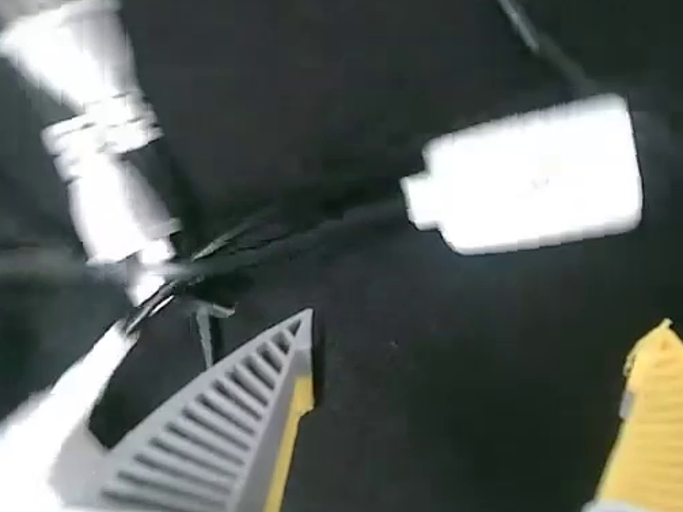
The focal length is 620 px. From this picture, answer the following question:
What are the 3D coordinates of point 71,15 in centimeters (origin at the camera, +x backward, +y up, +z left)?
(-15.3, 6.0, 6.7)

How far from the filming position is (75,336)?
0.592 ft

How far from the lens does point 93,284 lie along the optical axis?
17.8 cm

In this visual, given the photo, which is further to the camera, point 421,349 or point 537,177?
point 421,349

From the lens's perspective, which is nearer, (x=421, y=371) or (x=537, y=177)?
(x=537, y=177)

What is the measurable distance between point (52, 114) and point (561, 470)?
0.178 metres

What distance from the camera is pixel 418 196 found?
160 millimetres

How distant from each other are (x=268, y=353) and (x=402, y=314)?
0.072 meters

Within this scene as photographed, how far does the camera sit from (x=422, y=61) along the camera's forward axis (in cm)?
16.7

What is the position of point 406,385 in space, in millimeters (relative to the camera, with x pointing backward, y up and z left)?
(-182, -38, -19)

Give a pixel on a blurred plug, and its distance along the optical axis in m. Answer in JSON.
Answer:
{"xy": [87, 135], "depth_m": 0.163}

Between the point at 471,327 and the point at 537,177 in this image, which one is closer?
the point at 537,177

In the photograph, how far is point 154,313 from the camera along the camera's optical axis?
17.8 centimetres

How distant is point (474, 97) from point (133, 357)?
122 millimetres

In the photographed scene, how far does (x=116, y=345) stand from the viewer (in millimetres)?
166

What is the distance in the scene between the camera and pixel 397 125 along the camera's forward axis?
17.0 cm

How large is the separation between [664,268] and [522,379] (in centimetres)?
5.1

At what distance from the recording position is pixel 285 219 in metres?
0.174
